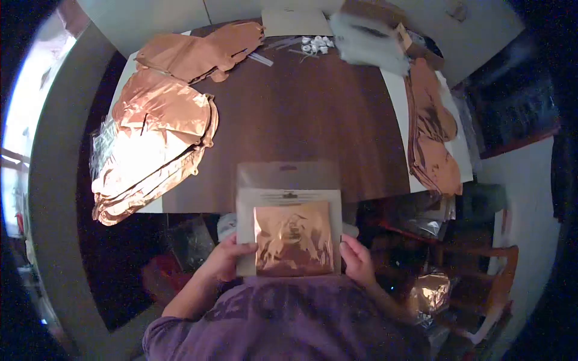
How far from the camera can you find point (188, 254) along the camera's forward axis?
290 millimetres

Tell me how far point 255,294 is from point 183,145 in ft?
1.05

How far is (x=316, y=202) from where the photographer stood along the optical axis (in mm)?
336

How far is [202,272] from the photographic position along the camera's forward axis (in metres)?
0.28

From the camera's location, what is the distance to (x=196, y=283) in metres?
0.27

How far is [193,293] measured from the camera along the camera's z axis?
0.849 ft

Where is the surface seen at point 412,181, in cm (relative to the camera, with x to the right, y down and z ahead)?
(30.3, 1.6, 36.4)

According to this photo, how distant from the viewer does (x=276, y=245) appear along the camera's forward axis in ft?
1.00

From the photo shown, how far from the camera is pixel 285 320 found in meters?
0.23

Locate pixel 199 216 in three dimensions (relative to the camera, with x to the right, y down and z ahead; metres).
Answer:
(-0.163, 0.080, 0.319)

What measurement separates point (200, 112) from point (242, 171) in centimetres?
16.5

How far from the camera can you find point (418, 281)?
2.067 feet

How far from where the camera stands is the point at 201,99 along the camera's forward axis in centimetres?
36.3

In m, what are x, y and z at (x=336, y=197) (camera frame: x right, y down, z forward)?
(0.099, 0.043, 0.342)

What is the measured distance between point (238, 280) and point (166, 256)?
6.16 inches

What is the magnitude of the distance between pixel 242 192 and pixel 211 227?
8.8 cm
